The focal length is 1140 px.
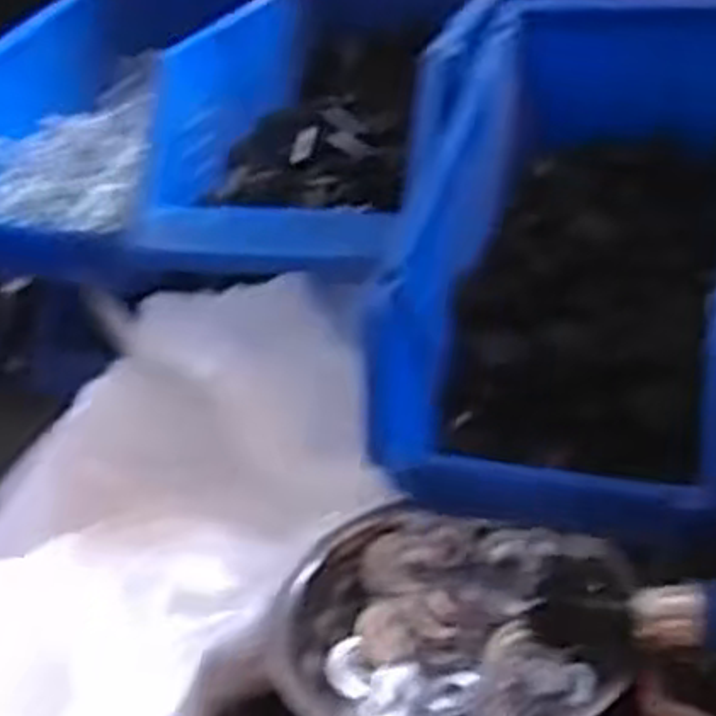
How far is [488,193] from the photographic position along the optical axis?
2.364 ft

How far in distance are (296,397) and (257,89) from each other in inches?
9.35

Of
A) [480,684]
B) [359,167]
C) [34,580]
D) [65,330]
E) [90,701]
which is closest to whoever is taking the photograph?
[480,684]

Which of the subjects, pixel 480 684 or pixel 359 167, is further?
pixel 359 167

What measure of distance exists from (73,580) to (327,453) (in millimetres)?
174

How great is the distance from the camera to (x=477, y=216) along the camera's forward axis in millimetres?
709

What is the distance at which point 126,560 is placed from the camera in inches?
28.64

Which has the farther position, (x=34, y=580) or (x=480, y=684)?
(x=34, y=580)

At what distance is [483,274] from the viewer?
0.702 metres

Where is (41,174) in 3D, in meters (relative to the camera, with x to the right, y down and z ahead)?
(-0.253, -0.148, 0.934)

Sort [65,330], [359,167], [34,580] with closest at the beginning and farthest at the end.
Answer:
[34,580] < [359,167] < [65,330]

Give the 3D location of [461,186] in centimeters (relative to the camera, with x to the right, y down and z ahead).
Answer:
(6.3, -10.3, 68.2)

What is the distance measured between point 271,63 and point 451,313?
277 millimetres

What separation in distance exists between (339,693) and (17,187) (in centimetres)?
51.3

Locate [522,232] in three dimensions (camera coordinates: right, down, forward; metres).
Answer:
(0.106, -0.080, 0.723)

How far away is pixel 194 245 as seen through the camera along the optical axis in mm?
711

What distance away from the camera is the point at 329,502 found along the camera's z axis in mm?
737

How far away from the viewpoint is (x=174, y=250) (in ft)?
2.346

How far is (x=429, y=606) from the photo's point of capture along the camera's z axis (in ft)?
2.066

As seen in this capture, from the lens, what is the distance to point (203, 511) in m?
0.749

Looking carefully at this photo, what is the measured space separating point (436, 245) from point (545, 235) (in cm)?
10.0

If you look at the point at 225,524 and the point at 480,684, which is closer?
the point at 480,684

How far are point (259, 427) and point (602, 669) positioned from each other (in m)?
0.288
